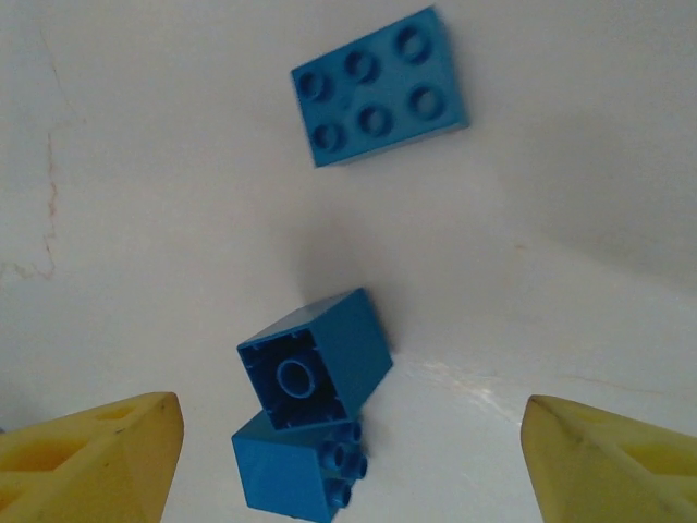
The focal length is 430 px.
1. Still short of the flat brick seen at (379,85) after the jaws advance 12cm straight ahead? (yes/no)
No.
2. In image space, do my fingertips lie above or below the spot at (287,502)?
Above.
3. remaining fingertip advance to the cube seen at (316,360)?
3.7cm.
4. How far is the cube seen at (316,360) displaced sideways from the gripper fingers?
Left: 1.1cm.
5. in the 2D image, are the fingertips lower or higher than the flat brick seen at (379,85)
Lower.
